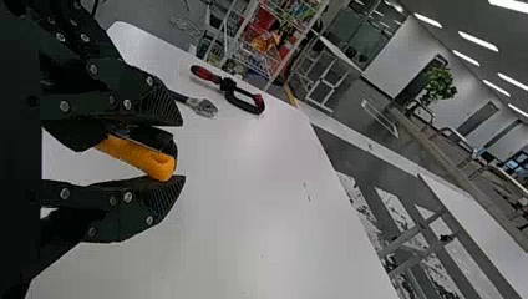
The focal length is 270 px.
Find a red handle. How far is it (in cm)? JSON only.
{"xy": [202, 72], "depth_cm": 63.3}
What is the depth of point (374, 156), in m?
3.69
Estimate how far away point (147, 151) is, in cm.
17.5
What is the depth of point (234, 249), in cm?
35.1
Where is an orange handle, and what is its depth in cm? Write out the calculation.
Location: (156, 163)
Edge pixels: (106, 139), (172, 172)
Apparent size = sqrt((172 - 106)^2 + (172 - 139)^2) = 74 px
Actual size ≈ 4.6 cm
Distance from the camera = focal length * actual size / apparent size = 270 * 4.6 / 74 = 16.8 cm
